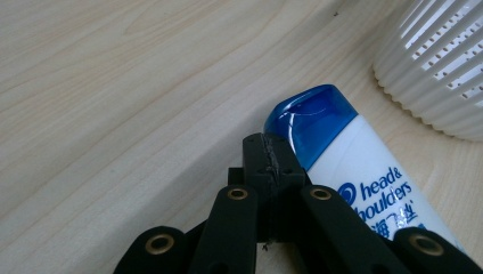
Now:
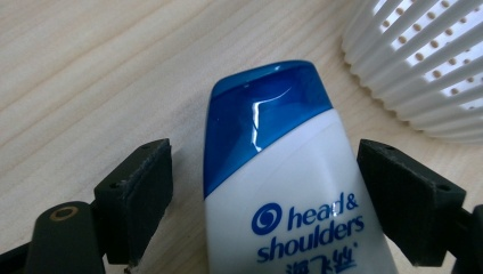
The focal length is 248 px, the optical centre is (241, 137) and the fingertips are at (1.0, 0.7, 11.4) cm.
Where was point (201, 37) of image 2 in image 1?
[271, 68]
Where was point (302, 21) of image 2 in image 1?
[341, 58]
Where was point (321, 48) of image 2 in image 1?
[359, 76]
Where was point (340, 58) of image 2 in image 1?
[373, 83]
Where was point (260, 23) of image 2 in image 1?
[312, 59]
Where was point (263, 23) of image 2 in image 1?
[315, 59]
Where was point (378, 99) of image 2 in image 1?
[407, 110]
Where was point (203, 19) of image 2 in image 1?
[271, 56]
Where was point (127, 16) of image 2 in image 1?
[215, 52]
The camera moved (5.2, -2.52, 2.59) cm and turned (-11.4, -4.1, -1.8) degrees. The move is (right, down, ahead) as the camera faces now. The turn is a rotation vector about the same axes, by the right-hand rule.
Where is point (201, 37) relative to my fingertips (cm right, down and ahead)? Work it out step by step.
Match in image 1: (271, 68)
Lens distortion: small
Corrected for the turn = (271, 68) rotated by (11.4, 4.1, 1.8) degrees = (296, 11)
Parallax in x = 296 - 201 = 95 px
Pixels from centre = 296 - 241 = 55 px
Depth = (focal length * move right - pixels from centre * move ahead) / parallax = (248 * 5.2 - 55 * 2.59) / 95 = (1289.6 - 142.45) / 95 = 1147.15 / 95 = 12.1 cm
Right of the camera = (x - centre x) * depth / focal length = (201 - 241) * 12.1 / 248 = -2.0 cm
Down from the camera = (y - centre y) * depth / focal length = (37 - 137) * 12.1 / 248 = -4.9 cm
From the fingertips = (right, down, depth) - fingertips = (-2.0, -4.9, 12.1) - (1.0, 0.7, 11.4) = (-3.0, -5.6, 0.7) cm
Between the fingers? no
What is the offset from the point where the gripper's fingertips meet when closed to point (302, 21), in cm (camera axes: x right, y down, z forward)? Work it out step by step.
Match in image 1: (341, 58)
Lens distortion: small
Corrected for the turn = (341, 58) rotated by (11.4, 4.1, 1.8) degrees = (376, -1)
Parallax in x = 376 - 302 = 74 px
Pixels from centre = 376 - 241 = 135 px
Depth = (focal length * move right - pixels from centre * move ahead) / parallax = (248 * 5.2 - 135 * 2.59) / 74 = (1289.6 - 349.65) / 74 = 939.95 / 74 = 12.7 cm
Right of the camera = (x - centre x) * depth / focal length = (302 - 241) * 12.7 / 248 = 3.1 cm
Down from the camera = (y - centre y) * depth / focal length = (21 - 137) * 12.7 / 248 = -5.9 cm
From the fingertips = (right, down, depth) - fingertips = (3.1, -5.9, 12.7) - (1.0, 0.7, 11.4) = (2.1, -6.6, 1.3) cm
Between the fingers? no
